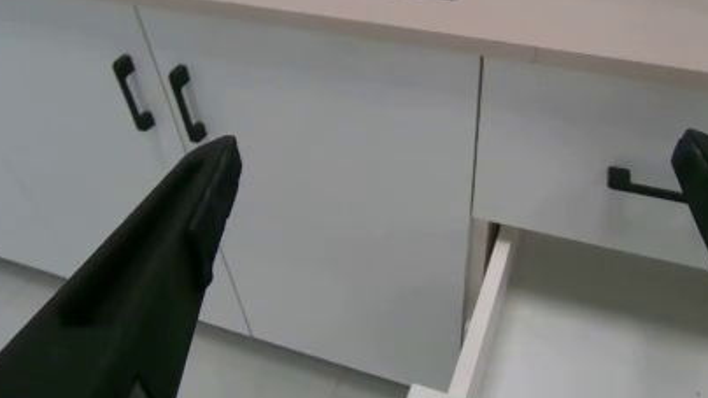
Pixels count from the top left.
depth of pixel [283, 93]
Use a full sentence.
Pixel [283, 93] is at a depth of 24.4 in.
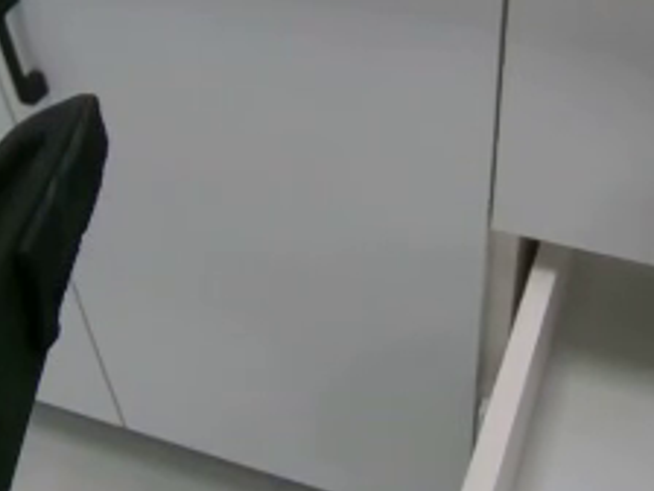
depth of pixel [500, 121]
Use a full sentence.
Pixel [500, 121] is at a depth of 22.5 in.
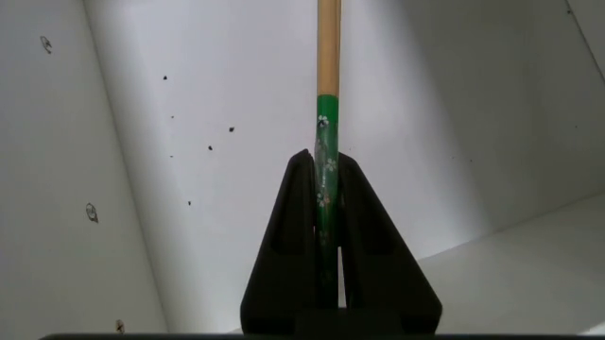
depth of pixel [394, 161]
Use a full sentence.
Pixel [394, 161] is at a depth of 9.2 in.
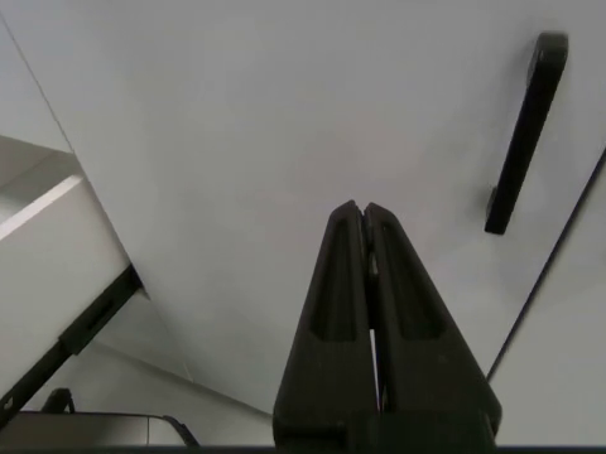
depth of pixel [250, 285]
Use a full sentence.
Pixel [250, 285] is at a depth of 15.7 in.
